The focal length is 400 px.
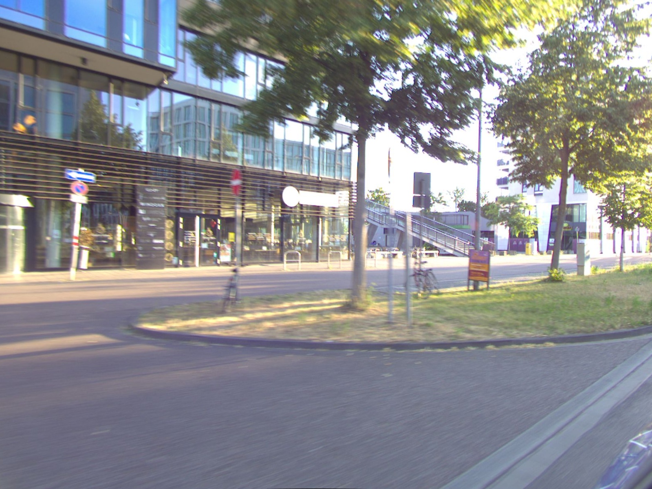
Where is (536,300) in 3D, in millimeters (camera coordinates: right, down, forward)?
(4613, 1193, 8990)

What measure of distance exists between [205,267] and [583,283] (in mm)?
14775

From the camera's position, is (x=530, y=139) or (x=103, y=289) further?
(x=530, y=139)

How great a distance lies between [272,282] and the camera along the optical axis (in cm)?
1390

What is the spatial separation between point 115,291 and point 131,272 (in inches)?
202

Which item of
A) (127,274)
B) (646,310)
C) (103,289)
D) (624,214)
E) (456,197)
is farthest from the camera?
(456,197)

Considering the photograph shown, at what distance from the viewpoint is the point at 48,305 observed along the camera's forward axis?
8663 mm

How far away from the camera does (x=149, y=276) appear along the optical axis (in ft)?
46.9

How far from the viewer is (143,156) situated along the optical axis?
17.7 m

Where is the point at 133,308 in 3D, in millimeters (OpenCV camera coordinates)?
(-4248, 1353, 8831)

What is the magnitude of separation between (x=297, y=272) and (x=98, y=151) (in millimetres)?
9630

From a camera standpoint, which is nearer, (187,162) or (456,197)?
(187,162)

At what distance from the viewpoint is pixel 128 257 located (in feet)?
58.0

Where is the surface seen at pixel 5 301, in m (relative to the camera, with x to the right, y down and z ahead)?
(-7.23, 1.24, 8.97)

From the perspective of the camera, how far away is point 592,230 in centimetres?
5664

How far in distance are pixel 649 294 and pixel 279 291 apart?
9631 millimetres

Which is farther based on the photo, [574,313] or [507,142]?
[507,142]

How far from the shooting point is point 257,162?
2482 centimetres

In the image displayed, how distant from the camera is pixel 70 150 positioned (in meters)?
15.6

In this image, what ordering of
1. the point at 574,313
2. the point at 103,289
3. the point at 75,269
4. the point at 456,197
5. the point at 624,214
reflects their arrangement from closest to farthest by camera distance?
1. the point at 574,313
2. the point at 103,289
3. the point at 75,269
4. the point at 624,214
5. the point at 456,197

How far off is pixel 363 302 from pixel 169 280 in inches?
321

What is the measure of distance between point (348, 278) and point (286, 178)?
352 inches

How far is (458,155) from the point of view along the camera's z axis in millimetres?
9003
